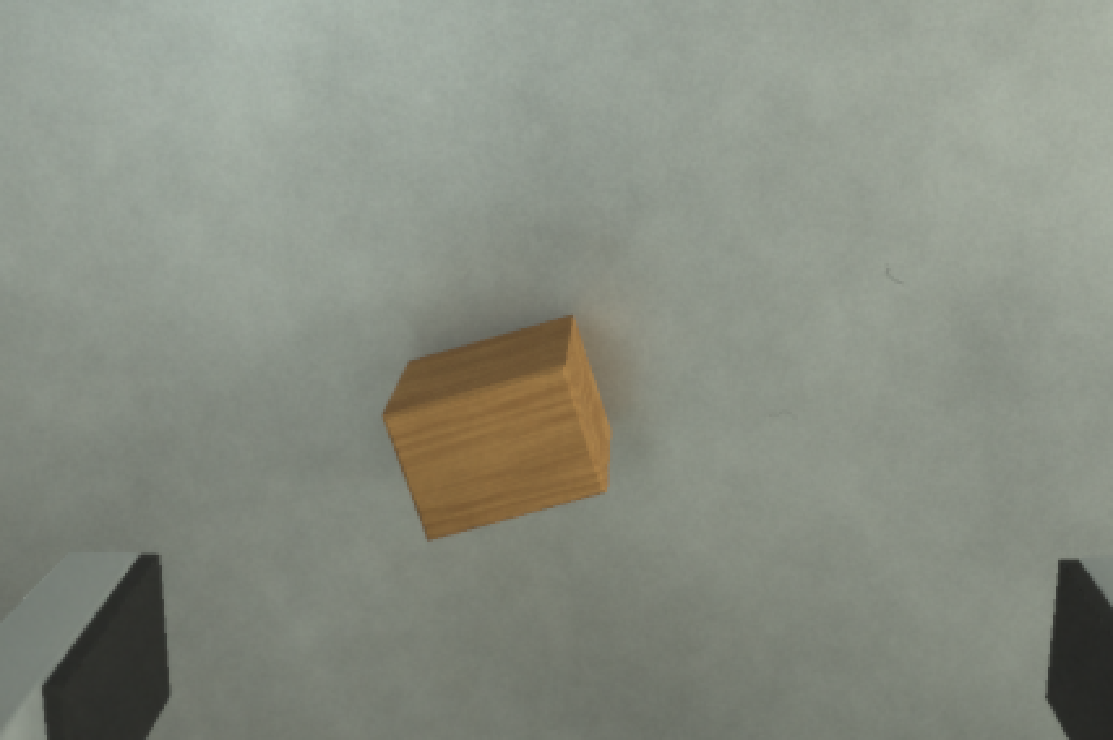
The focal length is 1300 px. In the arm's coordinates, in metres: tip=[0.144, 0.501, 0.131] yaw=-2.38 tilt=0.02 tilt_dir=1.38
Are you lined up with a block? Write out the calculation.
Block: at (499, 428)
Going straight down, the gripper lands at: (621, 376)
Error right in the picture: about -0.019 m
Error up in the picture: about 0.000 m
Picture right, in the arm's axes = (cos(yaw), sin(yaw)) = (cos(-2.38), sin(-2.38)) = (-0.724, -0.690)
Picture up, in the arm's axes = (-sin(yaw), cos(yaw)) = (0.690, -0.724)
Move = error right * picture right + error up * picture up = -0.019 * (-0.724, -0.690) + 0.000 * (0.690, -0.724) = (0.014, 0.013) m
Target = tip + move = (0.144, 0.501) + (0.014, 0.013) = (0.158, 0.514) m
Length of the move = sqrt(0.014^2 + 0.013^2) = 0.019 m
Lined up (within 0.02 m)? 0.019 < 0.02, so yes
